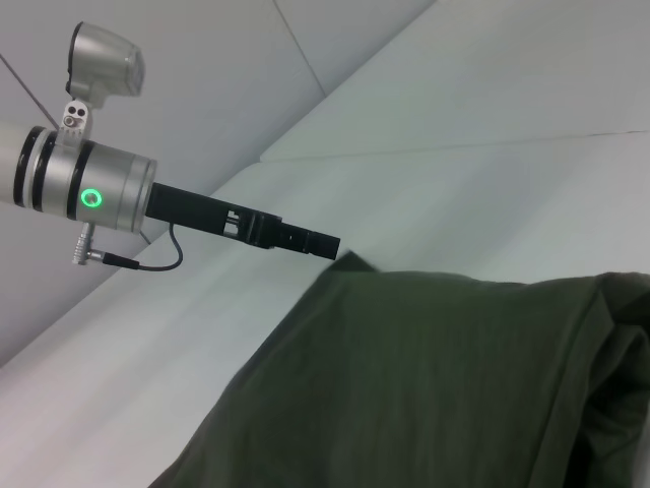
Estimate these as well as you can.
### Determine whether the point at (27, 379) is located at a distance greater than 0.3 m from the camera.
Yep.

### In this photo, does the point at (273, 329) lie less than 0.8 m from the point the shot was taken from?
Yep.

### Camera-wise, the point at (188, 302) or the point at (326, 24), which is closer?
The point at (188, 302).

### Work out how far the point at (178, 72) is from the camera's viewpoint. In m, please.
0.917 m.

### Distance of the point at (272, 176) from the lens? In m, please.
0.853 m.

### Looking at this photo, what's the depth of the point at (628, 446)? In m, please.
0.263 m.

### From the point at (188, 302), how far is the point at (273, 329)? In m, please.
0.206 m.

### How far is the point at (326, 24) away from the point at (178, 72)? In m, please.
0.289 m.

